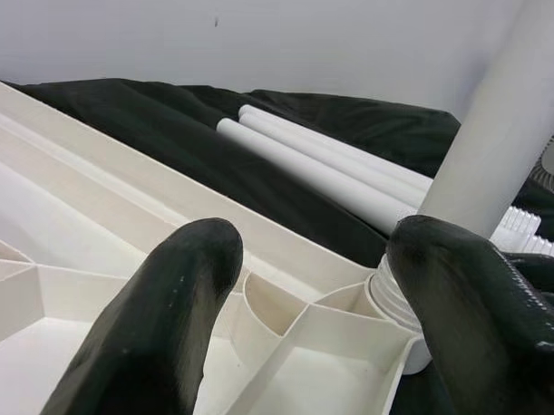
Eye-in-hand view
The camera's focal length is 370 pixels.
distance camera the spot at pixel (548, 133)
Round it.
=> 16 centimeters.
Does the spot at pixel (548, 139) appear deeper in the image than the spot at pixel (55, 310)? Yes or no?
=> No.
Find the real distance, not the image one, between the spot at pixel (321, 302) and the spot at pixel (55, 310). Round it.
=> Around 15 centimeters.
